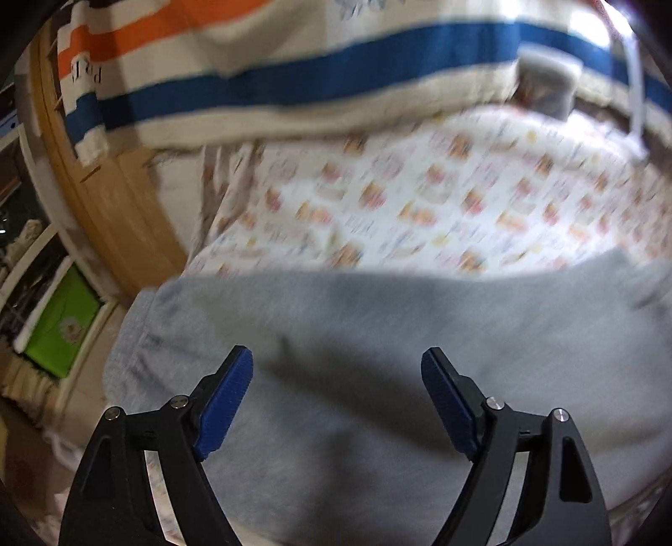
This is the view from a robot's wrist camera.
[request] Check whether the distance from the camera to the printed sheet at pixel (419,202) exceeds 20 inches. (Y/N)
[reply] N.
[request] the depth at the striped blanket at pixel (294,75) in inches?
[reply] 8.0 inches.
[request] How far from the camera would you say the spot at (346,127) is in inches?
[reply] 10.1 inches.
[request] Based on this photo, what's the distance between the striped blanket at pixel (294,75) and the printed sheet at pixel (419,202) in inches?
[reply] 8.4 inches.
[request] Hey, which is nearer the camera, the spot at (534,385) or the spot at (216,88)?
[reply] The spot at (534,385).
